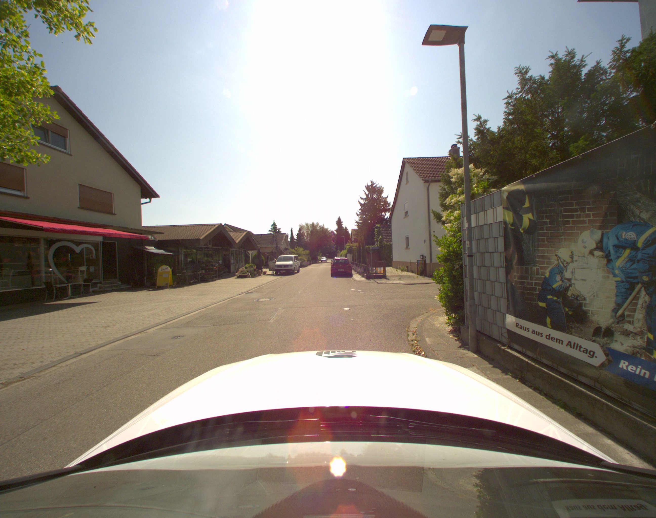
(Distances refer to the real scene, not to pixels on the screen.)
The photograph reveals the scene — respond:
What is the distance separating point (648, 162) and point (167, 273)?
1817 centimetres

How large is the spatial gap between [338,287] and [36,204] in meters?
14.0

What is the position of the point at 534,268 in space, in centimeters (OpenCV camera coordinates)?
(221, 12, 270)

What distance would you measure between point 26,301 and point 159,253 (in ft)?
19.4

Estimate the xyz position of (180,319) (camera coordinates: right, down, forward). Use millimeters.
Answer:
(-4368, 1747, 7037)

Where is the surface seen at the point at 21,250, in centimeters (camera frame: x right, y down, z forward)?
(-1814, -41, 1432)

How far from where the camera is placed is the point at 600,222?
203 cm

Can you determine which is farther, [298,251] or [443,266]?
[298,251]

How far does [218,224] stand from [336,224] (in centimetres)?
5228

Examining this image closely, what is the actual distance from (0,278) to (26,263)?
102 inches

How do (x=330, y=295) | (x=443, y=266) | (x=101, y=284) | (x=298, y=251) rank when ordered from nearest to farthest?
(x=443, y=266) → (x=330, y=295) → (x=101, y=284) → (x=298, y=251)

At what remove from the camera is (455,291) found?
451 cm

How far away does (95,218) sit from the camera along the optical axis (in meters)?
13.5

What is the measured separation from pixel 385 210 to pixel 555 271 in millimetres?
56661

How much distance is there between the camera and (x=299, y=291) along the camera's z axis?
446 inches

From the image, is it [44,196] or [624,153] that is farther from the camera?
[44,196]

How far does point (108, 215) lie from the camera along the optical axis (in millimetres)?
14220

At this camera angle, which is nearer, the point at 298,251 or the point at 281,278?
the point at 281,278

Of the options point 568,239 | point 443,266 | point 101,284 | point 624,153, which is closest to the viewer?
point 624,153

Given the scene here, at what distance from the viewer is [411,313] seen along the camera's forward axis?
6.45 meters

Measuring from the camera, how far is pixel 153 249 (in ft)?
55.7

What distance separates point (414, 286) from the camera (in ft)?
39.8

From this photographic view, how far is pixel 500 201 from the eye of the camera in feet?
10.6
